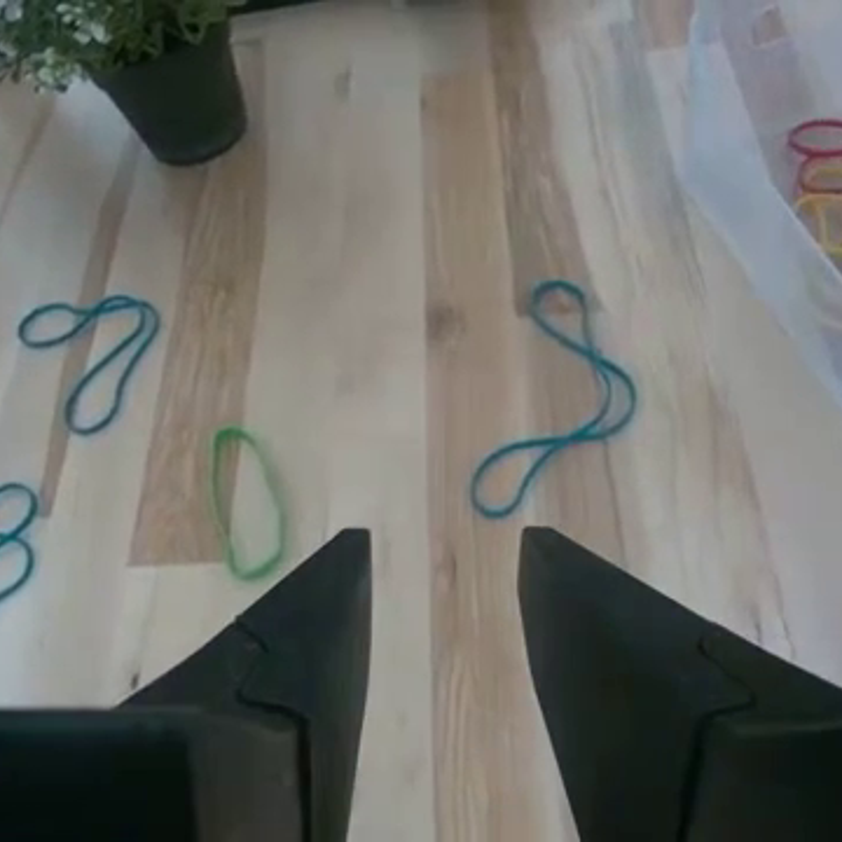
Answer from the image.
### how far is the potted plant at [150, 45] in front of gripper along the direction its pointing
32.0 cm

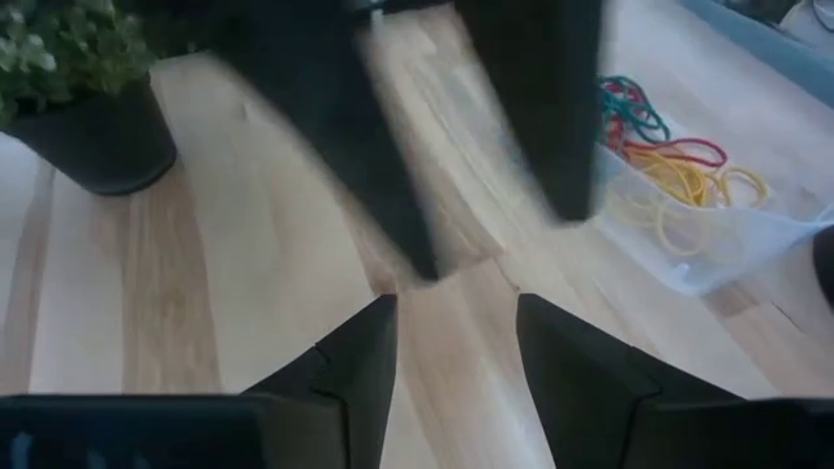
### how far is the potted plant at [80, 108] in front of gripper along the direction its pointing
13.1 cm

